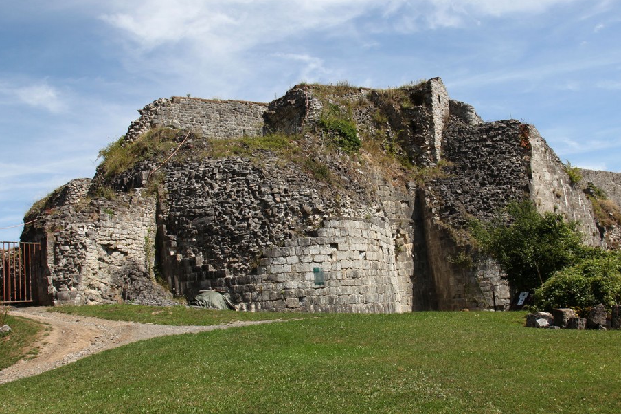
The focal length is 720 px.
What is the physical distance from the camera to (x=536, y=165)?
1148 inches

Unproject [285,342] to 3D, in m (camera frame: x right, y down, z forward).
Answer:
(-0.54, 2.92, 15.46)

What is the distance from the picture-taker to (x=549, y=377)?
11.4 meters

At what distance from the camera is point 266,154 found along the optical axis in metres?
25.7

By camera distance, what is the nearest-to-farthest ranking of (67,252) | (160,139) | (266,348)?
(266,348)
(67,252)
(160,139)

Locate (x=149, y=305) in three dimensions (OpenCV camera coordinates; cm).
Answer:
(-503, 308, 2247)

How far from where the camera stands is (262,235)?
23.5 meters

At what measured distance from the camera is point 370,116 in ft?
99.8

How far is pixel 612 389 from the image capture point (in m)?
10.7

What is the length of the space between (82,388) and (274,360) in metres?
3.47

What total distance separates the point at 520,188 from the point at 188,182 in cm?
1288

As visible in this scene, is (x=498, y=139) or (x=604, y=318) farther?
(x=498, y=139)

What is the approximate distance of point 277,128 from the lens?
30.5 meters

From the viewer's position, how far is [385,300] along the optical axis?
24.9 m

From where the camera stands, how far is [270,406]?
10.7 metres

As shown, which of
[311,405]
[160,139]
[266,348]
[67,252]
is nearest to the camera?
[311,405]

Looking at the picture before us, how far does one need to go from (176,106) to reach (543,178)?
15.8 metres

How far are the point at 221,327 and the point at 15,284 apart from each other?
25.9ft

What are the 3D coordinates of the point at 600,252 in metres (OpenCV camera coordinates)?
(9.34, 1.47, 22.95)

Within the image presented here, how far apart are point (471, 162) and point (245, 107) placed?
1055 cm

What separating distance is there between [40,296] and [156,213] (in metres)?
4.80

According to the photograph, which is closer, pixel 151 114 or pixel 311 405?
pixel 311 405

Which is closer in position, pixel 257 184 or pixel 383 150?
pixel 257 184
